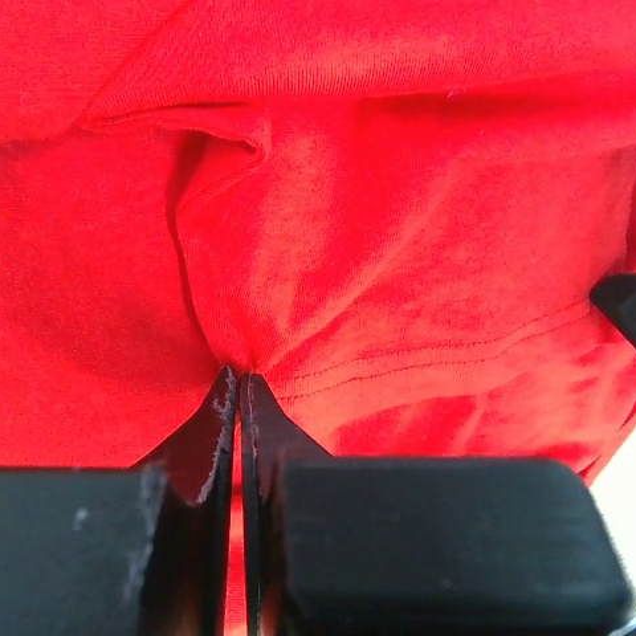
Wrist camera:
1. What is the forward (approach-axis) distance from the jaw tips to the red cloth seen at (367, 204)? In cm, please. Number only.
2.5
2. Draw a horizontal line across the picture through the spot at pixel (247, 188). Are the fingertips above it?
no
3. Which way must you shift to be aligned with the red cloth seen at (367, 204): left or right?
right
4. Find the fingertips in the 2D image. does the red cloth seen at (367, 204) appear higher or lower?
higher
